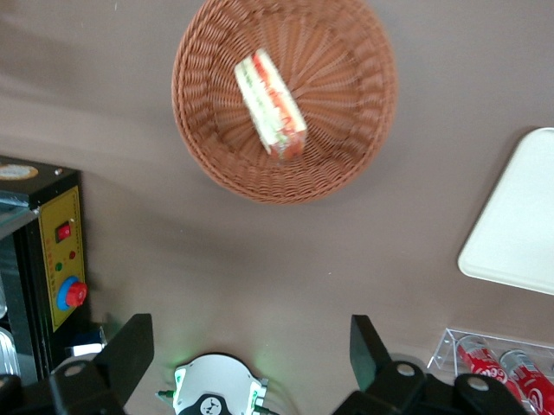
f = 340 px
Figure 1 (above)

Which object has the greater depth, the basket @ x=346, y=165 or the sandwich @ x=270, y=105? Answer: basket
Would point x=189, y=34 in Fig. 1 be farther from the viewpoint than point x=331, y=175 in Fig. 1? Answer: No
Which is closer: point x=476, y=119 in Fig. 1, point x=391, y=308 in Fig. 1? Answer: point x=476, y=119 in Fig. 1
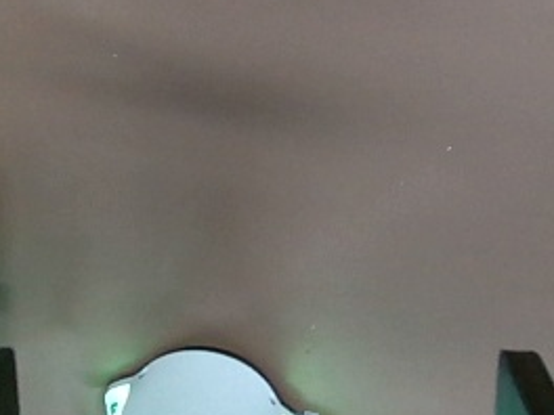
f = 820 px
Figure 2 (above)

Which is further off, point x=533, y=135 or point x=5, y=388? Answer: point x=533, y=135
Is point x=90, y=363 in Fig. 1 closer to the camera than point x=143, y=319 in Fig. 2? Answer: Yes
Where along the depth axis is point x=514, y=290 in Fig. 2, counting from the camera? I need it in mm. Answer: 704
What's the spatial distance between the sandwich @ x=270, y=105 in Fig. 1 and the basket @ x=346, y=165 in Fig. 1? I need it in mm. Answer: 148
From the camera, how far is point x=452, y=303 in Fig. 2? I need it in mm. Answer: 719
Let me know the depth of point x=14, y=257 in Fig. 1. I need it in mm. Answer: 461
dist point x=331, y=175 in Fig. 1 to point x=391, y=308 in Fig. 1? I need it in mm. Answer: 306
